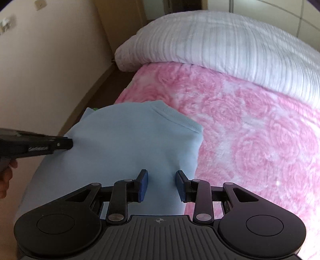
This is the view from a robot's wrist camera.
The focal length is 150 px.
(1) Let me know the depth of the spot at (49, 65). Use centimeters.
Solution: 78.3cm
(2) Let me know the depth of the spot at (263, 67). Use centimeters.
Solution: 34.4cm
(3) Let me know the depth of the pink blanket at pixel (250, 124). Use centimeters.
Solution: 34.7cm
(4) Let me know the depth of the spot at (125, 48). Use centimeters.
Solution: 49.9cm
(5) Let me know the depth of the spot at (109, 42). Use centimeters.
Solution: 127.8cm
